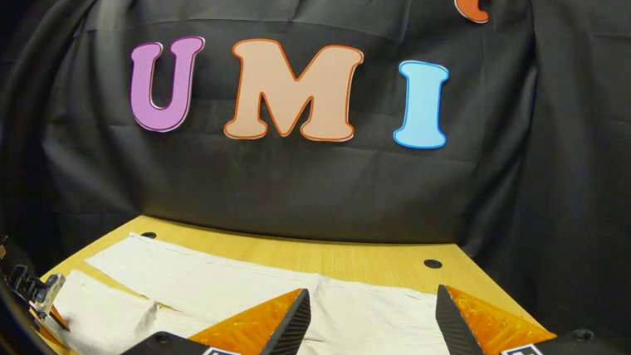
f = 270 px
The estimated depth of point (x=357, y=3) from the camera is 58 centimeters.
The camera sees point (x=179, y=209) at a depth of 73 centimeters.
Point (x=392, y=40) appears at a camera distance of 60 centimeters.
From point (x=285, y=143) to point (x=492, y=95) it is 63 centimeters.
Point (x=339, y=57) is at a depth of 61 centimeters.
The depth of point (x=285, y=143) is 67 centimeters.
